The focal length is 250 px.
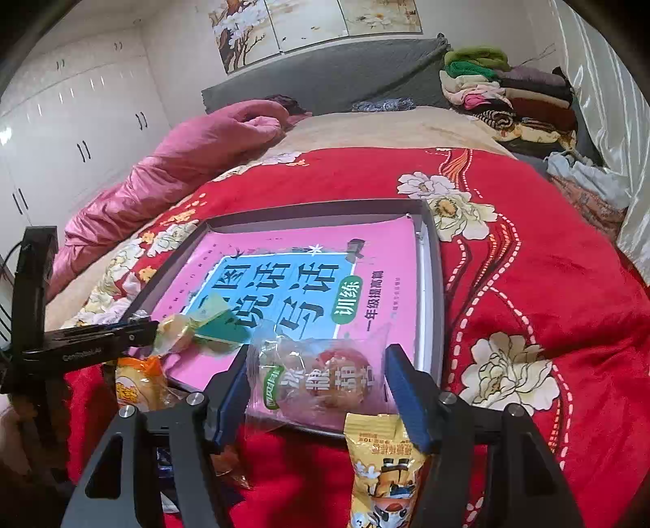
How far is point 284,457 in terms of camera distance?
11.8cm

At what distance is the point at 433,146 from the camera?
1.706 feet

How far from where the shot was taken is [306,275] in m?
0.234

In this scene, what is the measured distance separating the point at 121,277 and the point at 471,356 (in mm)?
462

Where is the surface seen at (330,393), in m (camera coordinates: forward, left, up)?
(0.104, -0.004, -0.049)

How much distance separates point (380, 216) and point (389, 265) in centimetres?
7.3

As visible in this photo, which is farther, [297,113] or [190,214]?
[297,113]

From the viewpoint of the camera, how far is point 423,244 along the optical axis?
0.702ft

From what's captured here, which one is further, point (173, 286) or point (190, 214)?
point (190, 214)

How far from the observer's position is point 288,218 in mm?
301

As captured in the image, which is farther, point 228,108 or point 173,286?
point 228,108

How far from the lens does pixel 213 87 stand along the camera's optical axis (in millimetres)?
1673

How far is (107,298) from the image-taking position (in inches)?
12.72

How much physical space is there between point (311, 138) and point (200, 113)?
6.759 feet

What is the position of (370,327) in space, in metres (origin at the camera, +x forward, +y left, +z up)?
(0.176, -0.035, -0.031)

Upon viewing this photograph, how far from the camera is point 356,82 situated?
4.637ft

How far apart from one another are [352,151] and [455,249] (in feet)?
1.368

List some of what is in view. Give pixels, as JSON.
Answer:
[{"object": "clear-wrapped reddish pastry packet", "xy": [321, 384]}]
